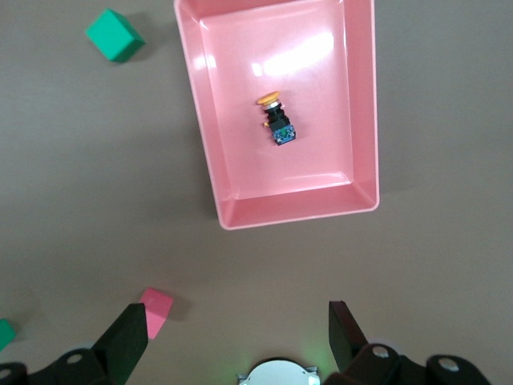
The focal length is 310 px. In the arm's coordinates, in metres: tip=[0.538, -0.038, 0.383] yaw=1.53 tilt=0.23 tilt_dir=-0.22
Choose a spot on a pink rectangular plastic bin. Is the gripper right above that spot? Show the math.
Pink rectangular plastic bin: at (307, 50)
Spot straight below the gripper: (258, 151)
Offset right in the picture ~ 0.077 m
Offset up in the picture ~ 0.159 m
Picture right, in the arm's axes = (cos(yaw), sin(yaw)) = (cos(1.53), sin(1.53)) = (0.041, 0.999)
Picture up, in the arm's axes = (-sin(yaw), cos(yaw)) = (-0.999, 0.041)
Move = offset right * picture right + offset up * picture up = 0.077 * (0.041, 0.999) + 0.159 * (-0.999, 0.041) = (-0.156, 0.083) m
Goal = tip + move = (0.538, -0.038) + (-0.156, 0.083) = (0.382, 0.045) m
Length of the move = sqrt((-0.156)**2 + 0.083**2) = 0.177 m
Lined up (within 0.02 m)? 0.177 >= 0.02, so no
